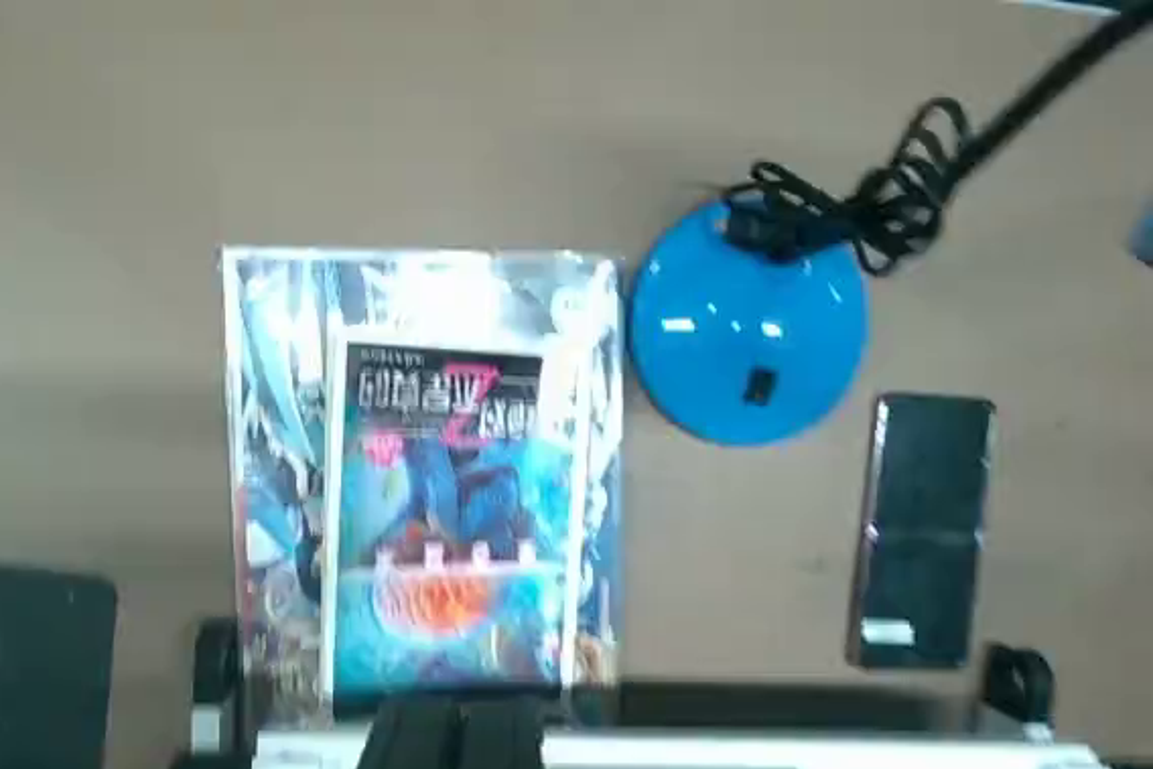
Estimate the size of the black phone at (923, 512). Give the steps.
True span ≈ 16.4 cm
Edge pixels: (905, 666), (937, 396)
Span in pixels = √((937 − 905)² + (666 − 396)²) = 272 px
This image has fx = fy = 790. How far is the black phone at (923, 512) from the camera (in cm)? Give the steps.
Depth = focal length × true span ÷ span in pixels = 790 × 16.4 ÷ 272 = 47.6 cm
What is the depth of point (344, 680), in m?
0.408
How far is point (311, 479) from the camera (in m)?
0.427
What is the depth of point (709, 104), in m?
0.434
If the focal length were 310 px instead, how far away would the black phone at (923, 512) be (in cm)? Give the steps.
Depth = focal length × true span ÷ span in pixels = 310 × 16.4 ÷ 272 = 18.7 cm
